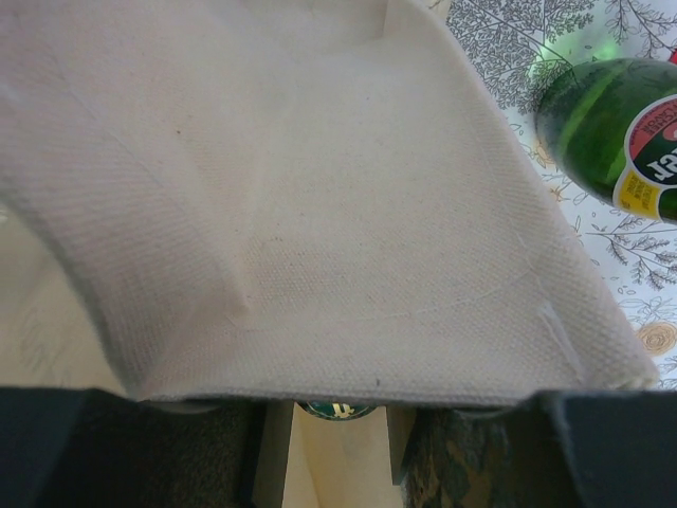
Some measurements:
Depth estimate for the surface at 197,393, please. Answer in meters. 0.071 meters
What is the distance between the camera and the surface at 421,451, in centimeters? 7.4 centimeters
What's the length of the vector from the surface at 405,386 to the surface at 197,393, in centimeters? 3.6 centimeters
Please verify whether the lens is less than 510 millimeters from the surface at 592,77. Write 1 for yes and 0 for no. 1
